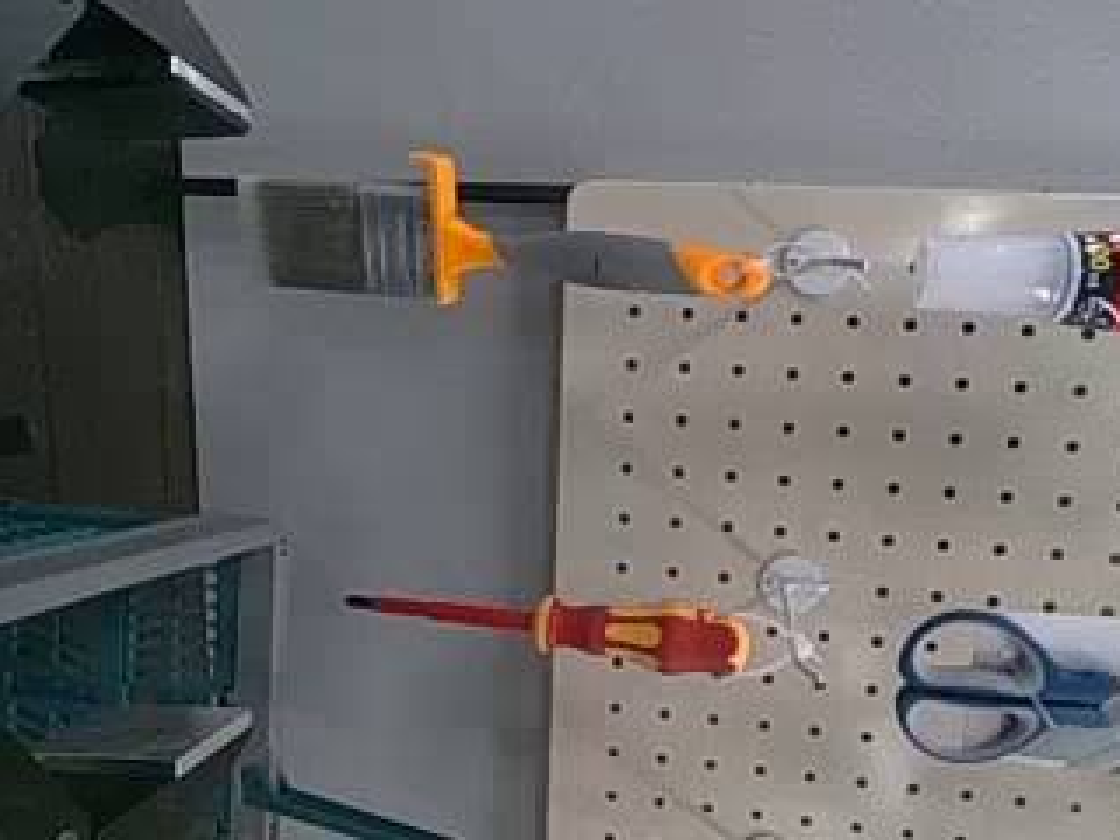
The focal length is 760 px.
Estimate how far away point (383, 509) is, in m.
0.487
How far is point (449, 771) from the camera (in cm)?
51.1
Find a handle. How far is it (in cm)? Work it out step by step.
Location: (673, 638)
Opposite edges: (536, 631), (746, 642)
Size in the image = √((746 - 536)² + (642 - 631)²) = 210 px
Actual size ≈ 9.8 cm
Depth = focal length · actual size / size in the image = 760 · 9.8 / 210 = 35.5 cm
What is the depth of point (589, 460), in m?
0.427
